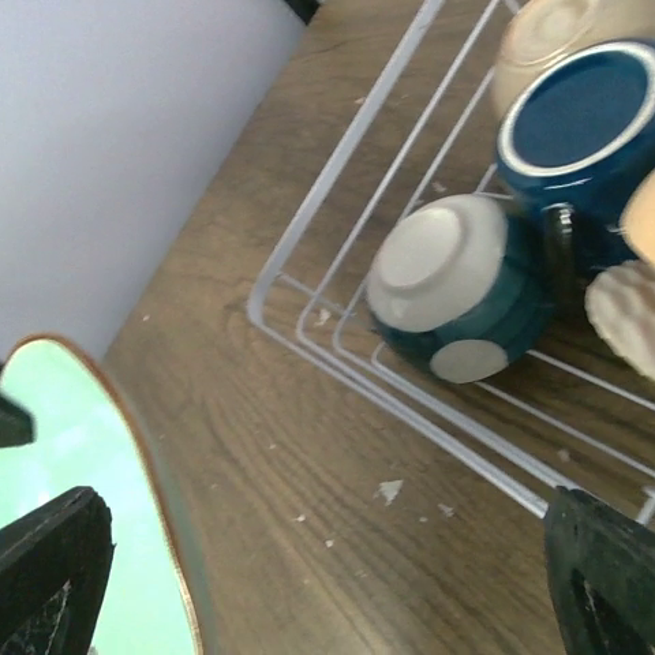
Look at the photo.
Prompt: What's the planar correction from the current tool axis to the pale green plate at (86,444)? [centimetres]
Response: left: 9.6, then down: 6.1

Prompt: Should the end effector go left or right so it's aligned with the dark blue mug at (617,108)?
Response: right

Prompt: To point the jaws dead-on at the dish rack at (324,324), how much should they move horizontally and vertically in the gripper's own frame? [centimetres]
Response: left: 0.2, then down: 11.7

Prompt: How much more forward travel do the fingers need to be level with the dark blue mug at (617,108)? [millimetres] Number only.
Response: 170

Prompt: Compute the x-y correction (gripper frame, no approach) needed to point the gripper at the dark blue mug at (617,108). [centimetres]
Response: right: 12.1, then up: 6.1

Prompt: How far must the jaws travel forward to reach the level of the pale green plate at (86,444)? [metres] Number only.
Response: 0.100

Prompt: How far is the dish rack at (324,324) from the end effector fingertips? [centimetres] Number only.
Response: 35.9

